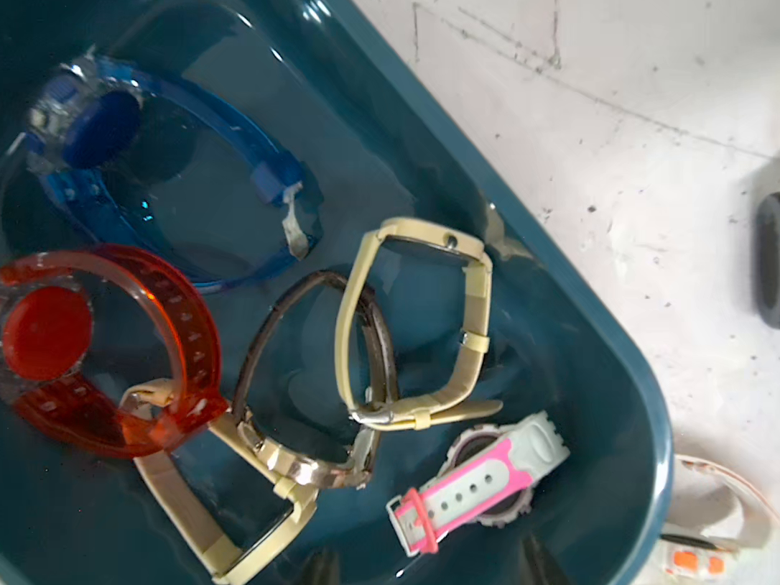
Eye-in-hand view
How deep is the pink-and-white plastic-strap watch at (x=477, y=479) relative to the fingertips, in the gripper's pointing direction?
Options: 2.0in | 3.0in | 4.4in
2.0in

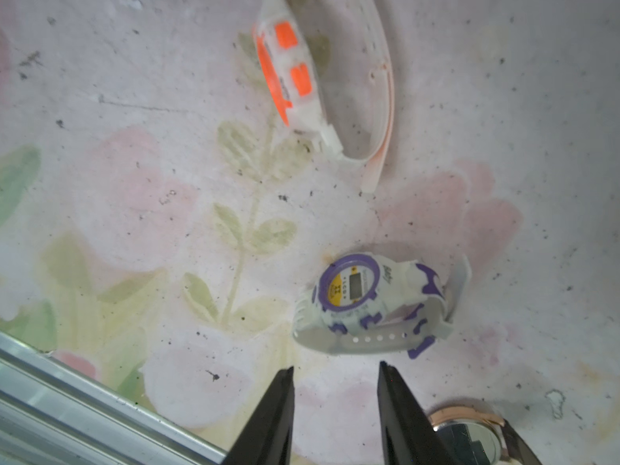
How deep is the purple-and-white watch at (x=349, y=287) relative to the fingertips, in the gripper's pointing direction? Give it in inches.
0.8in

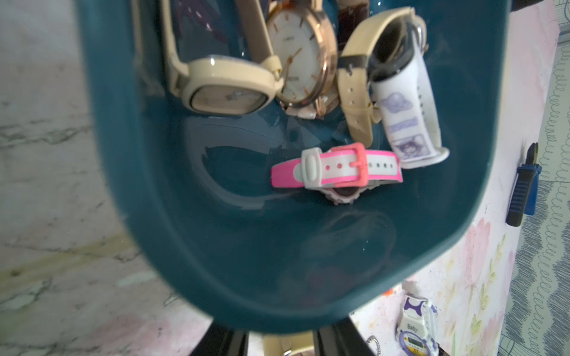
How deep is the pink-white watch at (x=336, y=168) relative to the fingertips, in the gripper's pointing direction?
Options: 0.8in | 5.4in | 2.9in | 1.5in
0.8in

